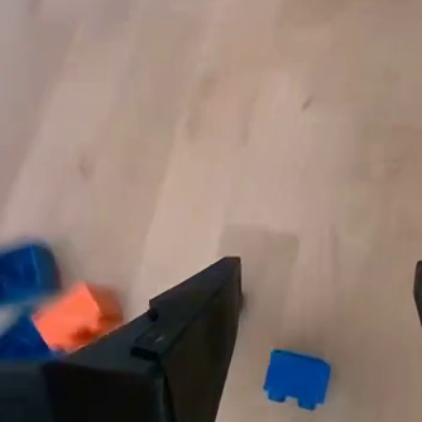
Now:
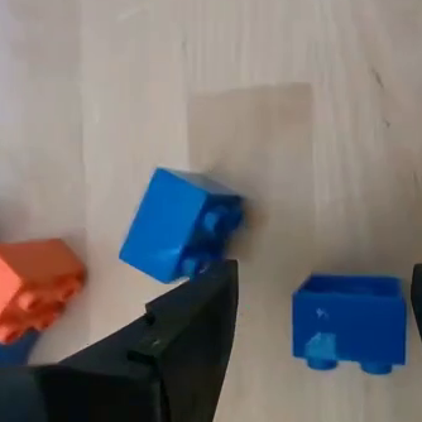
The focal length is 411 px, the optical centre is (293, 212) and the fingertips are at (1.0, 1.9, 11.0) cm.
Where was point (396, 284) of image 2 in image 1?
[324, 362]
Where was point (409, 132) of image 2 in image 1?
[347, 276]
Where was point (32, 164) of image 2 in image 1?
[104, 239]
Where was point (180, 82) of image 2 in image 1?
[222, 215]
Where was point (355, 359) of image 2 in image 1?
[296, 397]
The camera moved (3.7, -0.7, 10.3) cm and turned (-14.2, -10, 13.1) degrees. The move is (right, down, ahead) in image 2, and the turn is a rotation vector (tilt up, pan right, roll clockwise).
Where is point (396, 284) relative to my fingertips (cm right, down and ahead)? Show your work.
In image 1: (324, 362)
Lens distortion: small
Corrected for the turn = (324, 362) rotated by (14.2, 10, -13.1) degrees = (415, 239)
Disparity in y = 239 - 284 = -45 px
Pixels from centre = 239 - 212 = 27 px
Depth = (focal length * move down - pixels from centre * move ahead) / disparity = (411 * (-0.7) - 27 * 10.3) / (-45) = (-287.7 - 278.1) / (-45) = -565.8 / (-45) = 12.6 cm
Right of the camera = (x - centre x) * depth / focal length = (396 - 293) * 12.6 / 411 = 3.2 cm
Down from the camera = (y - centre y) * depth / focal length = (284 - 212) * 12.6 / 411 = 2.2 cm
From the fingertips = (right, down, depth) - fingertips = (3.2, 2.2, 12.6) - (1.0, 1.9, 11.0) = (2.2, 0.3, 1.6) cm
Between the fingers? maybe
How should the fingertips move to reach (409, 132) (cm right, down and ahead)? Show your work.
In image 1: (347, 276)
Lens distortion: small, but the parallax is too slight for a reliable depth
Depth by eye: about 13.9 cm
Right of the camera = (x - centre x) * depth / focal length = (409 - 293) * 13.9 / 411 = 3.9 cm
Down from the camera = (y - centre y) * depth / focal length = (132 - 212) * 13.9 / 411 = -2.7 cm
From the fingertips = (right, down, depth) - fingertips = (3.9, -2.7, 13.9) - (1.0, 1.9, 11.0) = (2.9, -4.6, 2.9) cm
Between the fingers? no
